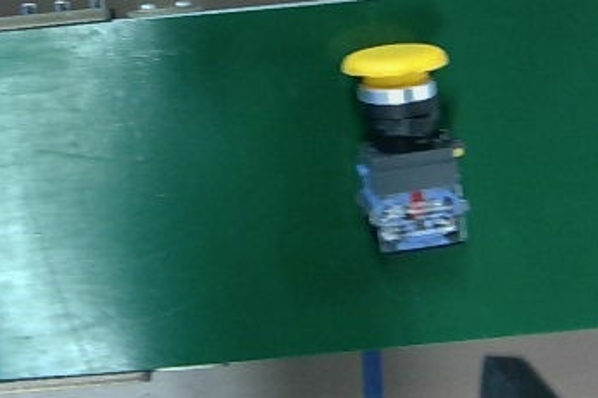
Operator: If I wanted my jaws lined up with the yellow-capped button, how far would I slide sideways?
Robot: Right by 7.4 cm
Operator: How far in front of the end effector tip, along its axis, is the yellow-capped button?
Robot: 16.5 cm
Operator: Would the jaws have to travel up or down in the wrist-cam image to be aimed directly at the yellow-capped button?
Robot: Up
